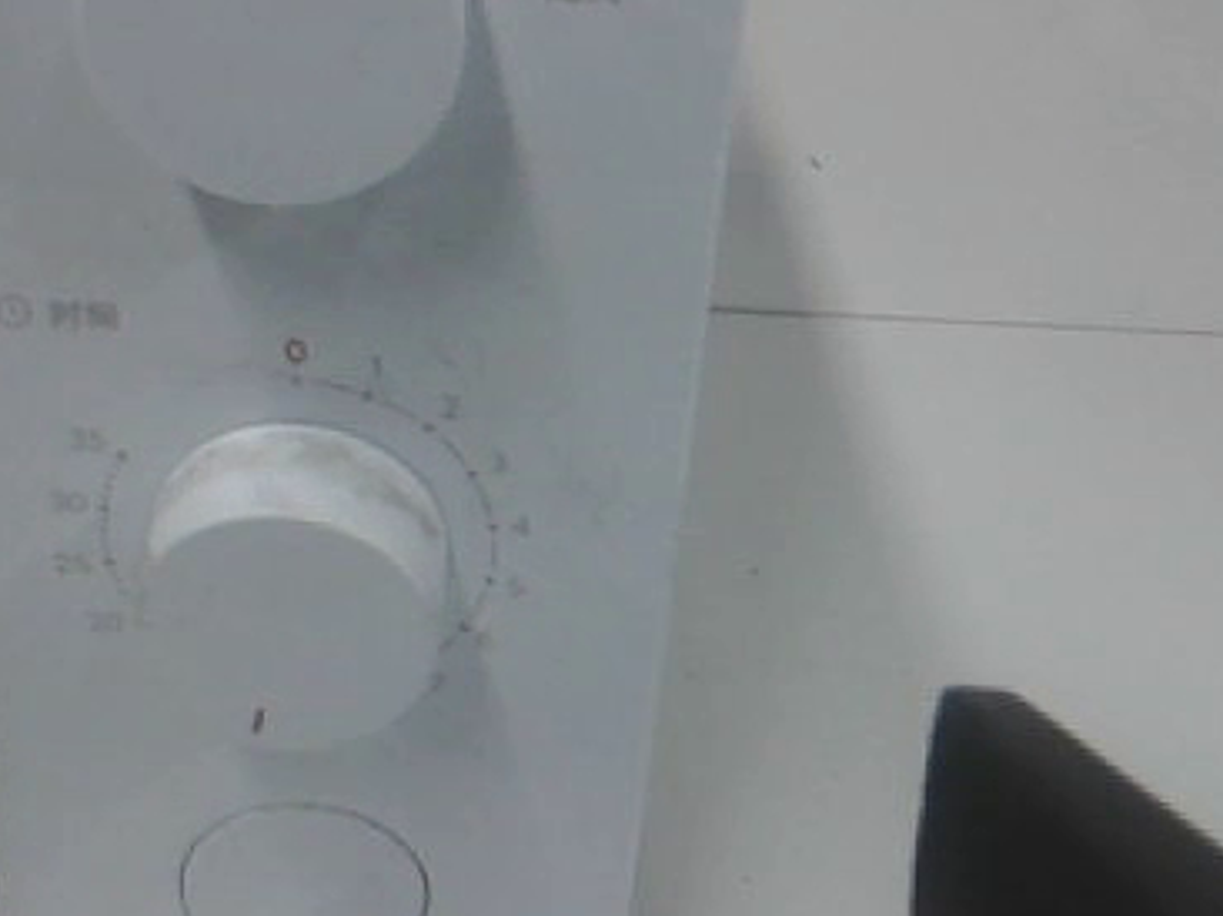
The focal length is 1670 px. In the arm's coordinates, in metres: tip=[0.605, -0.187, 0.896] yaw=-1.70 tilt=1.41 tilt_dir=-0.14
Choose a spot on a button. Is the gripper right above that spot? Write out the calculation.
Button: pixel (302, 894)
Spot straight below the gripper: below the picture
Error right in the picture ≈ -0.014 m
Error up in the picture ≈ 0.077 m
Picture right, in the arm's axes = (cos(yaw), sin(yaw)) = (cos(-1.70), sin(-1.70)) = (-0.129, -0.992)
Picture up, in the arm's axes = (-sin(yaw), cos(yaw)) = (0.992, -0.129)
Move = error right * picture right + error up * picture up = -0.014 * (-0.129, -0.992) + 0.077 * (0.992, -0.129) = (0.078, 0.004) m
Goal = tip + move = (0.605, -0.187) + (0.078, 0.004) = (0.683, -0.183) m
Length of the move = sqrt(0.078^2 + 0.004^2) = 0.078 m
Lined up (within 0.02 m)? 0.078 >= 0.02, so no
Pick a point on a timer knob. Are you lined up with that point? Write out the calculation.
Timer knob: pixel (305, 569)
Spot straight below the gripper: below the picture
Error right in the picture ≈ -0.015 m
Error up in the picture ≈ 0.061 m
Picture right, in the arm's axes = (cos(yaw), sin(yaw)) = (cos(-1.70), sin(-1.70)) = (-0.129, -0.992)
Picture up, in the arm's axes = (-sin(yaw), cos(yaw)) = (0.992, -0.129)
Move = error right * picture right + error up * picture up = -0.015 * (-0.129, -0.992) + 0.061 * (0.992, -0.129) = (0.062, 0.007) m
Goal = tip + move = (0.605, -0.187) + (0.062, 0.007) = (0.667, -0.180) m
Length of the move = sqrt(0.062^2 + 0.007^2) = 0.062 m
Lined up (within 0.02 m)? 0.062 >= 0.02, so no
